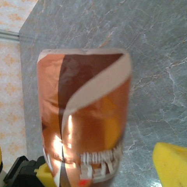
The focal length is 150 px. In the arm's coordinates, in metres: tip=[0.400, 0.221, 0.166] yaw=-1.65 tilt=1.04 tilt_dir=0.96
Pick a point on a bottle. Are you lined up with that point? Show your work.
Bottle: pixel (86, 117)
Spot straight below the gripper: (76, 149)
Error right in the image: about 0.015 m
Error up in the image: about 0.022 m
Image right, in the arm's axes = (cos(yaw), sin(yaw)) = (cos(-1.65), sin(-1.65)) = (-0.079, -0.997)
Image up, in the arm's axes = (-sin(yaw), cos(yaw)) = (0.997, -0.079)
Move = error right * image right + error up * image up = 0.015 * (-0.079, -0.997) + 0.022 * (0.997, -0.079) = (0.021, -0.017) m
Target = tip + move = (0.400, 0.221) + (0.021, -0.017) = (0.421, 0.204) m
Length of the move = sqrt(0.021^2 + (-0.017)^2) = 0.027 m
Lined up (within 0.02 m)? 0.027 >= 0.02, so no
